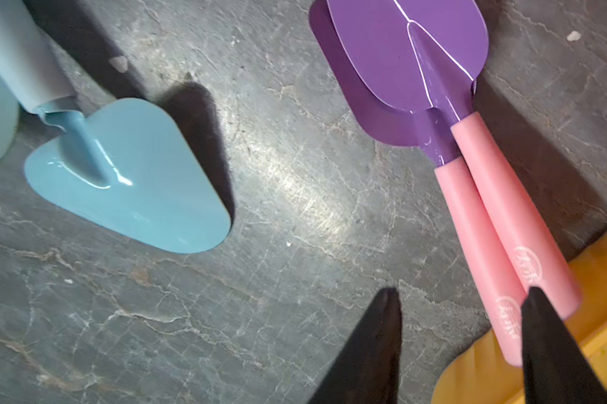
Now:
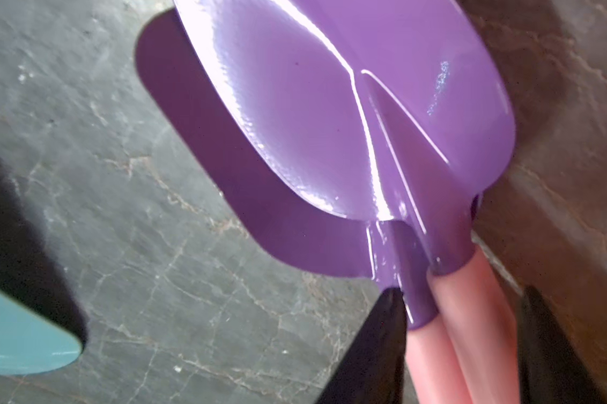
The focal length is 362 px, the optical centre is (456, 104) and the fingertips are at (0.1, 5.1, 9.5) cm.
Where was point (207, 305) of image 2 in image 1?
[313, 187]
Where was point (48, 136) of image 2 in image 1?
[239, 76]
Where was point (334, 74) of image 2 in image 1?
[399, 25]
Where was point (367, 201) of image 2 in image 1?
[416, 99]
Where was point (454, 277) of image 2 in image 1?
[465, 120]
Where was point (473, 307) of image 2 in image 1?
[477, 138]
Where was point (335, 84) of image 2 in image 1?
[399, 30]
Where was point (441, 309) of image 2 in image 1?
[459, 145]
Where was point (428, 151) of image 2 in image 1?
[447, 61]
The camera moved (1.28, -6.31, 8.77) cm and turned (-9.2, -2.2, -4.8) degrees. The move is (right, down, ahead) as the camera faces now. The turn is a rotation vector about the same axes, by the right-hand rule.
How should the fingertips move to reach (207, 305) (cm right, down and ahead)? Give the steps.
In image 1: (313, 187)
Lens distortion: small
Corrected for the turn = (313, 187) rotated by (9.2, 2.2, 4.8) degrees = (328, 116)
Shift in y = 116 − 305 = -189 px
Pixels from centre = 116 − 104 = 12 px
Depth = (focal length × move down − pixels from centre × move ahead) / shift = (362 × (-6.31) − 12 × 8.77) / (-189) = (-2284.22 − 105.24) / (-189) = -2389.46 / (-189) = 12.6 cm
Right of the camera ≈ -8.7 cm
Down from the camera ≈ 6.5 cm
From the fingertips = (right, down, depth) − fingertips = (-8.7, 6.5, 12.6) − (0.1, 5.1, 9.5) = (-8.8, 1.4, 3.1) cm
Between the fingers? no
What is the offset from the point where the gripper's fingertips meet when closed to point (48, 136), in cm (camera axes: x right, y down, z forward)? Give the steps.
In image 1: (239, 76)
Lens distortion: small
Corrected for the turn = (239, 76) rotated by (9.2, 2.2, 4.8) degrees = (257, 0)
Shift in x = 257 − 48 = 209 px
Pixels from centre = 257 − 456 = -199 px
Depth = (focal length × move right − pixels from centre × move ahead) / shift = (362 × 1.28 − (-199) × 8.77) / 209 = (463.36 − (-1745.23)) / 209 = 2208.59 / 209 = 10.6 cm
Right of the camera = (x − centre x) × depth / focal length = (48 − 456) × 10.6 / 362 = -11.9 cm
Down from the camera = (y − centre y) × depth / focal length = (136 − 104) × 10.6 / 362 = 0.9 cm
From the fingertips = (right, down, depth) − fingertips = (-11.9, 0.9, 10.6) − (0.1, 5.1, 9.5) = (-12.0, -4.2, 1.1) cm
Between the fingers? no
